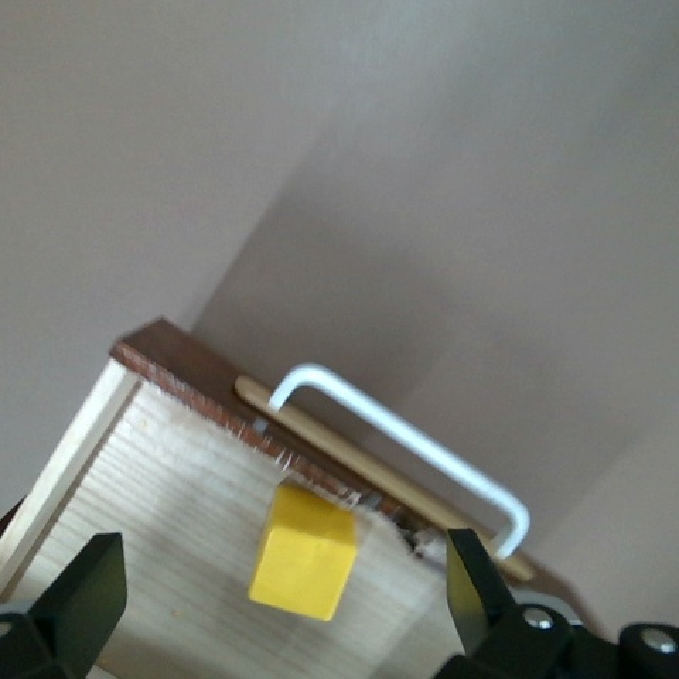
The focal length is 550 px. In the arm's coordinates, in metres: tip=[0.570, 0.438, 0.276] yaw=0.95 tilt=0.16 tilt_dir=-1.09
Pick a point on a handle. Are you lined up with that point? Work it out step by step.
Handle: at (313, 375)
Where the gripper would land: (317, 388)
Error right in the image: about -0.002 m
Error up in the image: about 0.007 m
Image right, in the arm's axes = (cos(yaw), sin(yaw)) = (cos(0.95), sin(0.95)) = (0.582, 0.813)
Image up, in the arm's axes = (-sin(yaw), cos(yaw)) = (-0.813, 0.582)
Move = error right * image right + error up * image up = -0.002 * (0.582, 0.813) + 0.007 * (-0.813, 0.582) = (-0.007, 0.002) m
New position = tip + move = (0.570, 0.438) + (-0.007, 0.002) = (0.563, 0.440) m
Length of the move = sqrt((-0.007)^2 + 0.002^2) = 0.007 m
Lined up (within 0.02 m)? 0.007 < 0.02, so yes
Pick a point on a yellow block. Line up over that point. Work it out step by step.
Yellow block: at (307, 552)
Where the gripper would land: (317, 388)
Error right in the image: about -0.006 m
Error up in the image: about -0.085 m
Image right, in the arm's axes = (cos(yaw), sin(yaw)) = (cos(0.95), sin(0.95)) = (0.582, 0.813)
Image up, in the arm's axes = (-sin(yaw), cos(yaw)) = (-0.813, 0.582)
Move = error right * image right + error up * image up = -0.006 * (0.582, 0.813) + (-0.085) * (-0.813, 0.582) = (0.066, -0.054) m
New position = tip + move = (0.570, 0.438) + (0.066, -0.054) = (0.636, 0.384) m
Length of the move = sqrt(0.066^2 + (-0.054)^2) = 0.085 m
Lined up before the move (within 0.02 m)? 0.085 >= 0.02, so no
